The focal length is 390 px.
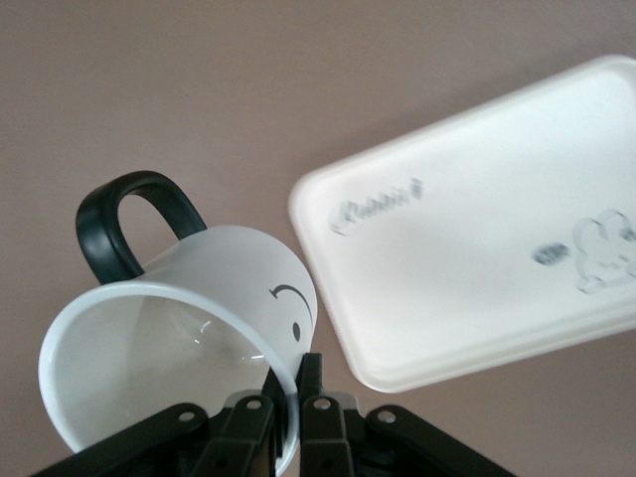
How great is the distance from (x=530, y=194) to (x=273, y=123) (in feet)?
0.763

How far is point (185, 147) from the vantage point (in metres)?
0.361

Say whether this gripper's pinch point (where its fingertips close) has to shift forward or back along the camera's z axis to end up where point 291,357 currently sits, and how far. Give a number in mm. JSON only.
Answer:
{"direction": "back", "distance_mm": 29}

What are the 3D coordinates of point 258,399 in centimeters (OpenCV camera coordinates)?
(-2.0, 4.9, 12.1)

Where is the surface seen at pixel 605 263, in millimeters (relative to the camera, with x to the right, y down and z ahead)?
(246, 18, 331)

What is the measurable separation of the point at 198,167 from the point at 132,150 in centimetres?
6.8

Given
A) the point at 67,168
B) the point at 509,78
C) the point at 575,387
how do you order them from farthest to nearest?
the point at 67,168 > the point at 575,387 > the point at 509,78

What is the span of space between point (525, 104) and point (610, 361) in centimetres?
24.3

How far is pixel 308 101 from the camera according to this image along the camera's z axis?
34.0 cm

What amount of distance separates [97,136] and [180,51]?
0.116 m

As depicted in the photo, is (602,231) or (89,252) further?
(602,231)

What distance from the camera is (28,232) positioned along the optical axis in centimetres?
39.8

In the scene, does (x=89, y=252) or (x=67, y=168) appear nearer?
(x=89, y=252)

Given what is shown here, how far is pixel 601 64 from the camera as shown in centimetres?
30.6

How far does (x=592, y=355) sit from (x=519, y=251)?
0.120 m

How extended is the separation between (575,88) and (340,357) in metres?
0.310

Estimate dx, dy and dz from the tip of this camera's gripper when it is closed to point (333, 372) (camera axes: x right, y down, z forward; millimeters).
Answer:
(22, 66, 216)

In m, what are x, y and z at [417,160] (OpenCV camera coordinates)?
(0.084, -0.072, 0.335)

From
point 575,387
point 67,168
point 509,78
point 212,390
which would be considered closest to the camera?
point 212,390

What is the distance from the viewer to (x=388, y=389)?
1.195 ft

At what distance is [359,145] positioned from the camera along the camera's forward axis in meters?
0.342

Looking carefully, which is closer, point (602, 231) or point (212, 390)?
point (212, 390)

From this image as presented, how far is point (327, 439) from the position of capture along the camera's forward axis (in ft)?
0.318

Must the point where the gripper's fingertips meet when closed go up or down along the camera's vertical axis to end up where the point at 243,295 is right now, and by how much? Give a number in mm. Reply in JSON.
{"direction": "up", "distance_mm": 44}

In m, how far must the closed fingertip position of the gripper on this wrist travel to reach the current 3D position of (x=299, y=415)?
0.040

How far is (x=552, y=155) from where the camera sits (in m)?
0.321

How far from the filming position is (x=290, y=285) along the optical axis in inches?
6.35
